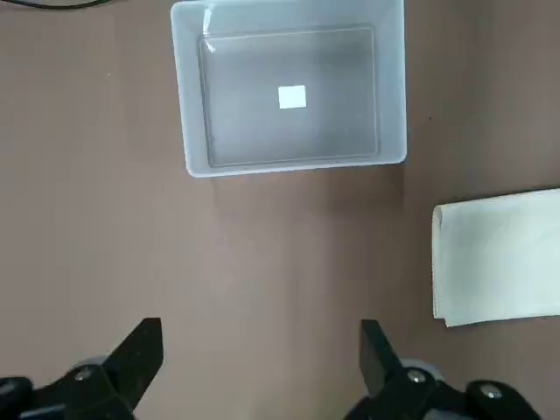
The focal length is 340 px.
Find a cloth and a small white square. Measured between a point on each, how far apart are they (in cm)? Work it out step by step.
Cloth: pixel (494, 245), depth: about 59.8 cm
Small white square: pixel (290, 95), depth: about 57.9 cm
Gap across the image: about 44.5 cm
Depth gap = 59.8 - 57.9 = 1.9 cm
Total distance = sqrt(gap across the image^2 + depth gap^2) = sqrt(44.5^2 + 1.9^2) = 44.5 cm
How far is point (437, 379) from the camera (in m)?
0.096
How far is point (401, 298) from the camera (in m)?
0.626
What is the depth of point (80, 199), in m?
0.602
